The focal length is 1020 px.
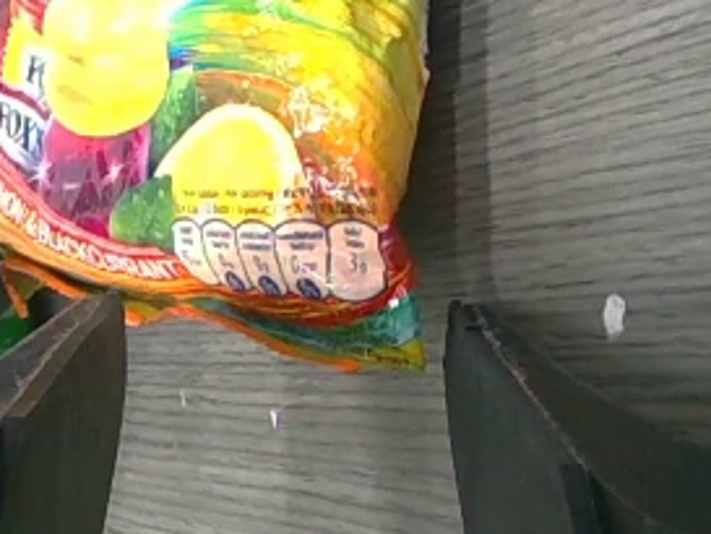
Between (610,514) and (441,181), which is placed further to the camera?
(441,181)

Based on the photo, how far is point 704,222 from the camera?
4.91 inches

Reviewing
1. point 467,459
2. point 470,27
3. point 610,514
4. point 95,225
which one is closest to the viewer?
point 610,514

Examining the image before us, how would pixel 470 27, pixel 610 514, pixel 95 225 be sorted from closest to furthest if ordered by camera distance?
pixel 610 514, pixel 470 27, pixel 95 225

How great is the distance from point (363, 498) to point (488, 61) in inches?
2.95

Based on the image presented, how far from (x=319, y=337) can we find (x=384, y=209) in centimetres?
2.3

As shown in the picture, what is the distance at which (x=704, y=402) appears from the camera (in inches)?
4.90

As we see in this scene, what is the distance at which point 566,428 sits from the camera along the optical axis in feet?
0.324

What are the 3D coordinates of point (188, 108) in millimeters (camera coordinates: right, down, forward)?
(-26, -25, 156)

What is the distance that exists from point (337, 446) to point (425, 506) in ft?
0.078

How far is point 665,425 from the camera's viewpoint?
12.9cm

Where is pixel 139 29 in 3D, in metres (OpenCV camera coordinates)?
(-0.036, -0.039, 0.165)

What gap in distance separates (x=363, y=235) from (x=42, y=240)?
8.7cm

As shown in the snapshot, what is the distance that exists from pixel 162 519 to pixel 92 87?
3.95 inches

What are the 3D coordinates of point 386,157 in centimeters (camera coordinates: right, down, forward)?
(0.4, -1.5, 14.1)

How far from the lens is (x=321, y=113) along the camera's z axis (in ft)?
0.462

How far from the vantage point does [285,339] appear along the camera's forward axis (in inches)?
6.02

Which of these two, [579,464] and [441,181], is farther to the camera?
[441,181]

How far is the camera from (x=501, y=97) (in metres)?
0.150

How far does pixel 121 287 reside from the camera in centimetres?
18.9

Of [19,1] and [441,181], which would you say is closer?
[441,181]

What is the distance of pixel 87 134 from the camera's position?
7.11 inches

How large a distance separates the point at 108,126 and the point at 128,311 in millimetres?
37
